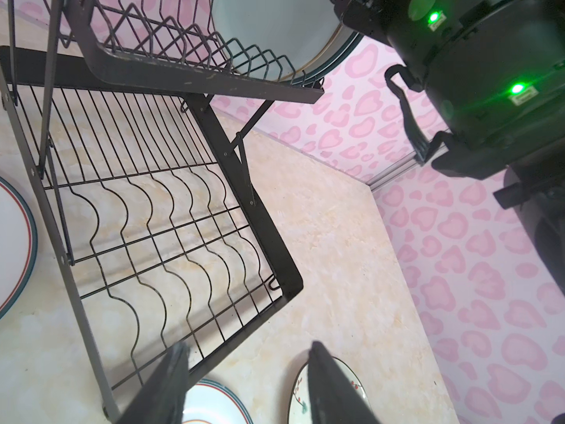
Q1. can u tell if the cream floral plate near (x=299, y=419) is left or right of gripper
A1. Right.

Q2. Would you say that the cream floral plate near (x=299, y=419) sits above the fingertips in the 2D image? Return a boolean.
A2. False.

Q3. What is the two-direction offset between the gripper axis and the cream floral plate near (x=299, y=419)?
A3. 7.4 centimetres to the right; 33.7 centimetres down.

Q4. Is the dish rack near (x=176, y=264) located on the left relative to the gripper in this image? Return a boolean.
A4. True

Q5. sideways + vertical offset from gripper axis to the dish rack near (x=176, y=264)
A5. 9.9 centimetres to the left; 14.5 centimetres down.

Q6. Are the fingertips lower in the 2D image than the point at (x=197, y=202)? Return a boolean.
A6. True.

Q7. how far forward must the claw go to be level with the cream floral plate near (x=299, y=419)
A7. 14.3 centimetres.

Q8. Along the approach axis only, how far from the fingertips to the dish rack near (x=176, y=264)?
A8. 23.0 centimetres.

